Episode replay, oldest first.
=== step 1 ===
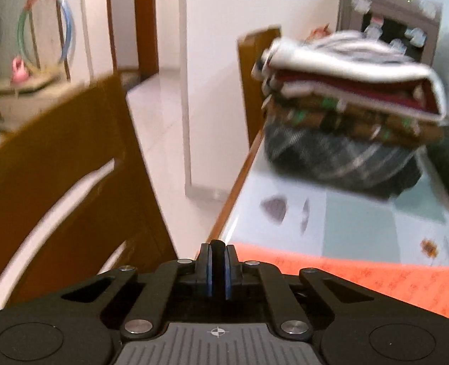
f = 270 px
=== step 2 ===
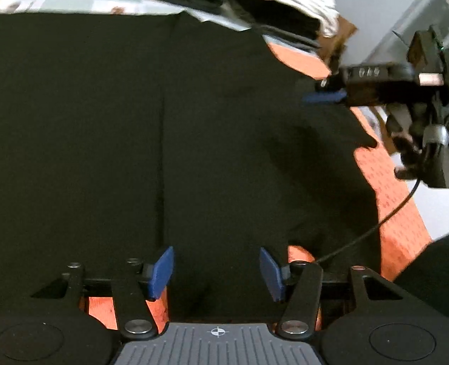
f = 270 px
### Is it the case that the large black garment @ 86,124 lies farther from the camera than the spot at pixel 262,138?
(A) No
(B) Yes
(A) No

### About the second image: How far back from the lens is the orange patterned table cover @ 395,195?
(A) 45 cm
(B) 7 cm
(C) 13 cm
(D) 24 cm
(A) 45 cm

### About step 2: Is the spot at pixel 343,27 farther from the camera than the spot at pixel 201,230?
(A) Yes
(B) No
(A) Yes

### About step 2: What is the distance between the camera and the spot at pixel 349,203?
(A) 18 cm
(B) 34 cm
(B) 34 cm

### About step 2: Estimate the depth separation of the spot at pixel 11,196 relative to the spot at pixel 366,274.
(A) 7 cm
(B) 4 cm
(A) 7 cm

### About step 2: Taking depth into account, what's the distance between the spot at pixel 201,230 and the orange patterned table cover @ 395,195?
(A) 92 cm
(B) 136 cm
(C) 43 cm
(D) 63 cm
(C) 43 cm

